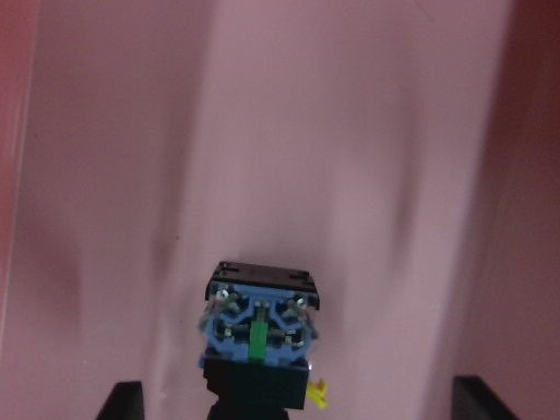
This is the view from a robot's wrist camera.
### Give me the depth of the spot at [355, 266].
18.1 cm

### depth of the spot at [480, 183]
17.9 cm

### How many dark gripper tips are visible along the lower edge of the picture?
There are two dark gripper tips visible.

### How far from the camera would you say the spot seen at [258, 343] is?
15.2 cm

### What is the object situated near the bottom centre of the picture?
It is a small device with black and blue sections, resembling an electrical component.

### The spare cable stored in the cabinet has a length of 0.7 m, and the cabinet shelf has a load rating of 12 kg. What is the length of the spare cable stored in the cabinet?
The spare cable has a length of 0.7 m.

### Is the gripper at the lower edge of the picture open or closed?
Open

